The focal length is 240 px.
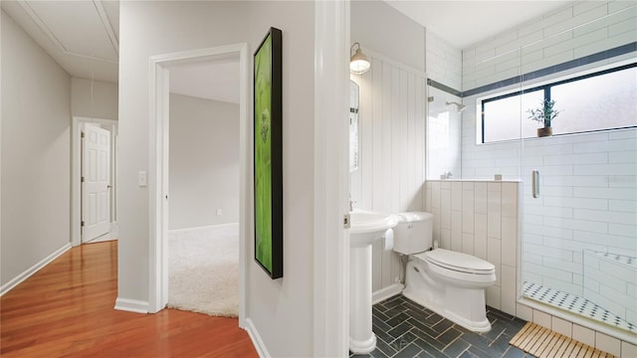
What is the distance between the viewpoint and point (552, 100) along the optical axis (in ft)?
7.79

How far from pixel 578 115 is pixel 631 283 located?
1.45m

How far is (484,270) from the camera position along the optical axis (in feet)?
5.90

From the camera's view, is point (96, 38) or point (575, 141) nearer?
point (575, 141)

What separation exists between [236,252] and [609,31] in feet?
14.7

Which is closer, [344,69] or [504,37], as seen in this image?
[344,69]

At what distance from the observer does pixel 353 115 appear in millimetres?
2072

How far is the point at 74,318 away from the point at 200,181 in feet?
9.95

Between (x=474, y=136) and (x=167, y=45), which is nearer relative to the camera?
(x=167, y=45)

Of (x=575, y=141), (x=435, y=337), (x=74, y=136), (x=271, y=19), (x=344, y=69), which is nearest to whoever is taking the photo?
(x=344, y=69)

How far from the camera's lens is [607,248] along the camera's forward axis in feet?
6.84

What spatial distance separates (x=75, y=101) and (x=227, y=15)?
3.41 meters

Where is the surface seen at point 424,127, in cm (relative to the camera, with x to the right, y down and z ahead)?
(116, -56, 265)

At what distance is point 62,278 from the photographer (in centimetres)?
252

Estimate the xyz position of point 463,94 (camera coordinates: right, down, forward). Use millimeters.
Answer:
(1757, -1020, 2930)

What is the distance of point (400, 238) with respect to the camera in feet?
7.26

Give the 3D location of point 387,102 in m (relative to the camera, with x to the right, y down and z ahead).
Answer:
(0.66, -0.73, 2.32)

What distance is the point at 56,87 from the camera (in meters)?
3.14

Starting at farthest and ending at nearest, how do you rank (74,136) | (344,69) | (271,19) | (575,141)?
(74,136)
(575,141)
(271,19)
(344,69)

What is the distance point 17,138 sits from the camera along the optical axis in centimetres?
242

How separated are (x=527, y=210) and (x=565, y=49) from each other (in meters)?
1.60

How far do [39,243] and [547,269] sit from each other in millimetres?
5439

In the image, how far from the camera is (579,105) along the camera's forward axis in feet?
7.43
